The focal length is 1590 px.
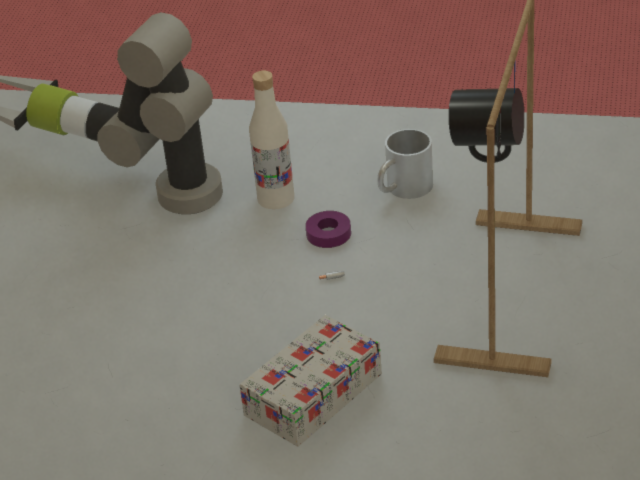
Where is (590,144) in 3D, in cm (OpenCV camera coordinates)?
(44.3, -15.6, 260.7)

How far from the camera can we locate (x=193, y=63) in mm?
4268

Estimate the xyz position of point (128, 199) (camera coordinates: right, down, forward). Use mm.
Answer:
(-310, -66, 2581)

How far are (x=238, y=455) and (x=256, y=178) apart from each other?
55.5cm

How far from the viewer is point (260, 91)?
241.3cm

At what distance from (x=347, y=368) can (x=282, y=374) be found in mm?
88

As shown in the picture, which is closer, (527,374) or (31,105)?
(527,374)

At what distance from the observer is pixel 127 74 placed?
241.2 cm

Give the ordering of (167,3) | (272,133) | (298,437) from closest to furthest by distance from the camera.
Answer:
1. (298,437)
2. (272,133)
3. (167,3)

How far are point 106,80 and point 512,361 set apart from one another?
2.277 metres

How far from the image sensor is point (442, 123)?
2686 millimetres

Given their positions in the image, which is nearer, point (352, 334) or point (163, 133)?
point (352, 334)

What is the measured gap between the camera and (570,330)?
2256 mm

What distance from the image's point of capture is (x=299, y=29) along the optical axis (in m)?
4.367

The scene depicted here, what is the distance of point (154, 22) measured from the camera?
2.405 metres

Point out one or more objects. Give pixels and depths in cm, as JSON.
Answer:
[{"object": "mug", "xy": [407, 164], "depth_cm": 248.6}]

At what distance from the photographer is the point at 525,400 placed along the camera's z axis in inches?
84.74

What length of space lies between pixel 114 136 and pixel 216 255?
262 mm
